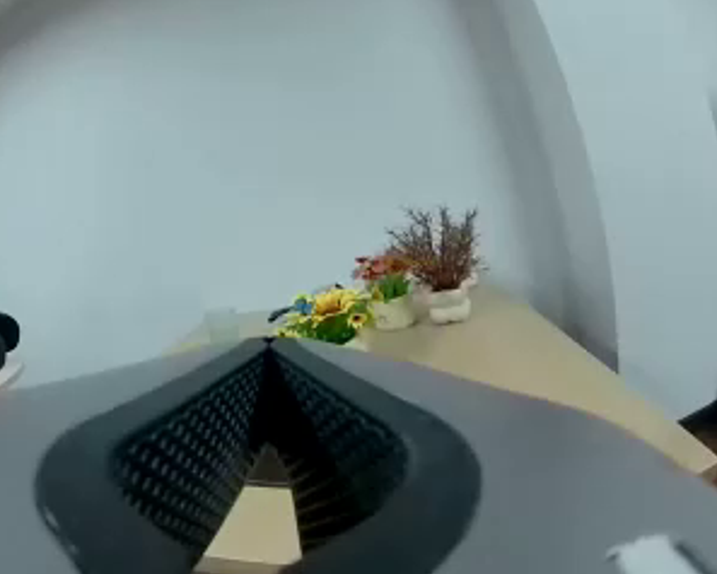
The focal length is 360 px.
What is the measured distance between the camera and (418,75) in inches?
44.09

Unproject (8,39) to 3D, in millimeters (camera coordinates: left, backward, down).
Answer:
(1859, -1062, -1193)

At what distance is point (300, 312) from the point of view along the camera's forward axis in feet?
2.25

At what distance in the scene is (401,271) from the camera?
923mm

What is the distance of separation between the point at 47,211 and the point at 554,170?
83.46 inches

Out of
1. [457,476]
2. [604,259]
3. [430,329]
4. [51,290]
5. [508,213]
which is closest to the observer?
[457,476]

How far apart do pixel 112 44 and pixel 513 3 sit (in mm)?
1617

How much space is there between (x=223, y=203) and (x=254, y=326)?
47.0 cm

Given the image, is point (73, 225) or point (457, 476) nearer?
point (457, 476)

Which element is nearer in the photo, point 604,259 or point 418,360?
point 418,360

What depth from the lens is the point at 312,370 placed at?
9.4 cm

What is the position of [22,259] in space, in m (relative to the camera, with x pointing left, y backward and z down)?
(1.655, -1.391, -0.015)

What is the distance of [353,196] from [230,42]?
29.92 inches

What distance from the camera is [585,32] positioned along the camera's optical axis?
841 millimetres

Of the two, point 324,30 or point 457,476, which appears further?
point 324,30

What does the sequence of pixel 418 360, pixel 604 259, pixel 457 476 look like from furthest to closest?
pixel 604 259 > pixel 418 360 > pixel 457 476

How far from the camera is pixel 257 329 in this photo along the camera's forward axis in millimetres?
1129

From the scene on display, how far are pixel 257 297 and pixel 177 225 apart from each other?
0.42 metres

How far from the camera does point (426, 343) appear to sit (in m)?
0.82

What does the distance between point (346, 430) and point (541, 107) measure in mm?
1298

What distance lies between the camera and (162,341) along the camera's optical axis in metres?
1.43

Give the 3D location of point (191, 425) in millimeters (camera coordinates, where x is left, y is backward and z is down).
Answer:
(34, -75, 31)

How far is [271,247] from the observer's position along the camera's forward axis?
129.5 cm
